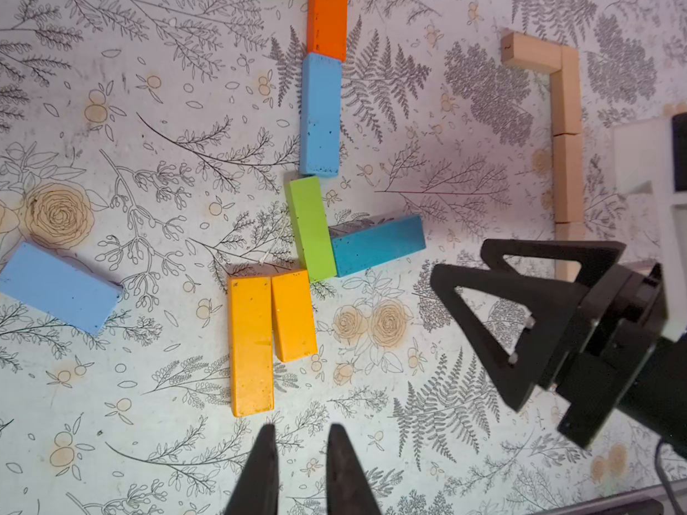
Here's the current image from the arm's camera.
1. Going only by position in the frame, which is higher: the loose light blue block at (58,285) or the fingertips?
The loose light blue block at (58,285) is higher in the frame.
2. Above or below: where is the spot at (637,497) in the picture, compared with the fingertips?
In the picture, the spot at (637,497) is below the fingertips.
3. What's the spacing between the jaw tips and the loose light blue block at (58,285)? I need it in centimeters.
Something like 18.7 centimeters.
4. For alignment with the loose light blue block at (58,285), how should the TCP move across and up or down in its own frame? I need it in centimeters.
It's 14.3 centimeters to the left and 3.7 centimeters down in the gripper's frame.
